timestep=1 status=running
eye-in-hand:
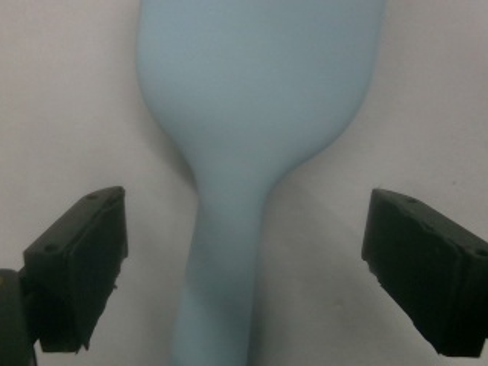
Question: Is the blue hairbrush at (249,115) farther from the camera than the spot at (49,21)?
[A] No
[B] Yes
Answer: A

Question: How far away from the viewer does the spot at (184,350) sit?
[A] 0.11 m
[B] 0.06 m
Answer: A

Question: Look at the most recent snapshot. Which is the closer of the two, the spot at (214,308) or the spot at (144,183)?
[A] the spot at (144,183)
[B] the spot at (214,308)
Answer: B

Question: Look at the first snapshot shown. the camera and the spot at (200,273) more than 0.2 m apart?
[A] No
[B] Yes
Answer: A

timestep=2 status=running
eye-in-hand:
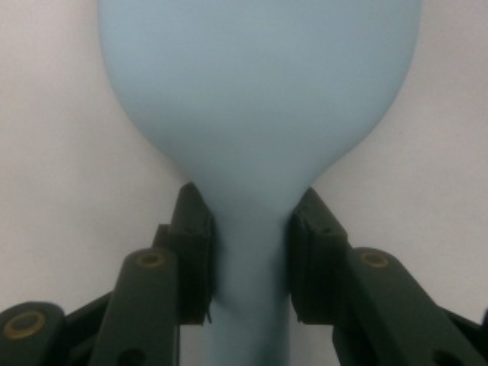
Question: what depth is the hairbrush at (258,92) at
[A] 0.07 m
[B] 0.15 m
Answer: A

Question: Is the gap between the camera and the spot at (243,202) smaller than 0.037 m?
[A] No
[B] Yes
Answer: A

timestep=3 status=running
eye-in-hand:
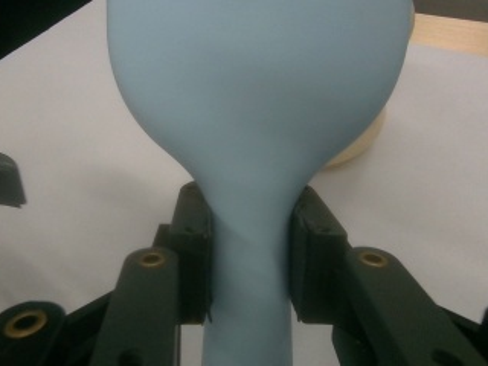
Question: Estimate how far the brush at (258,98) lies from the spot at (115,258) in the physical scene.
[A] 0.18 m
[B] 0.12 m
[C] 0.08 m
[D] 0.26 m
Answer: A

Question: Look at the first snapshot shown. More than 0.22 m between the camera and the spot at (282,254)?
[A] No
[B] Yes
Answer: A

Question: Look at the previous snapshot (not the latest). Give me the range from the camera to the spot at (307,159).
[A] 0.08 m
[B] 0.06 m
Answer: A

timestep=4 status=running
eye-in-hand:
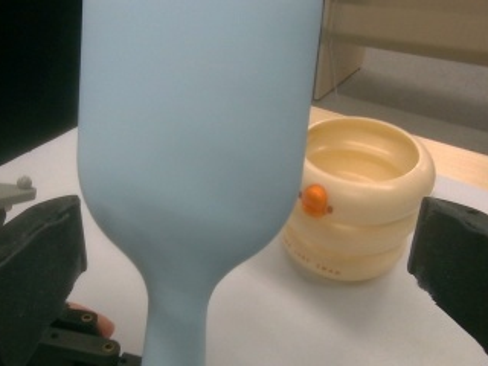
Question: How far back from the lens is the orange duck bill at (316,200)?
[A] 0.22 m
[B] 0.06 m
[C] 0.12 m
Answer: A

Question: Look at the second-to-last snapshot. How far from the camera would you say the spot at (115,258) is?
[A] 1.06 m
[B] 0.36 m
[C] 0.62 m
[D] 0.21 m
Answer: D

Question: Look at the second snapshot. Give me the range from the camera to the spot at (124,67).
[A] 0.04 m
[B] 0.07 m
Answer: B

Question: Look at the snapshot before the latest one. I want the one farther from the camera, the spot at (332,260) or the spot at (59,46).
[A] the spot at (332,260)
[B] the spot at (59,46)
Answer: B

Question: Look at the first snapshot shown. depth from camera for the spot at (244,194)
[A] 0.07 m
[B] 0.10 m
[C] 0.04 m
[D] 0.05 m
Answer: B

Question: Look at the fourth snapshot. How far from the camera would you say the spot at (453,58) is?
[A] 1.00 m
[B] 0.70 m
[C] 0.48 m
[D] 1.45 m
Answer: D

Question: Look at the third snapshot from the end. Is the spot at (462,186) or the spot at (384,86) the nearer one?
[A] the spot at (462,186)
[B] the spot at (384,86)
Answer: B

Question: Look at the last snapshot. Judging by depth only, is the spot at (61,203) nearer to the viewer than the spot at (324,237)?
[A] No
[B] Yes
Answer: B

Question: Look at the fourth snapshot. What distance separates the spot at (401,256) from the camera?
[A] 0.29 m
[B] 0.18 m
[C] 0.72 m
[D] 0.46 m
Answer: A

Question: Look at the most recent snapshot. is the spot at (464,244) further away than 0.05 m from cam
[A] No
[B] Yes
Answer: B

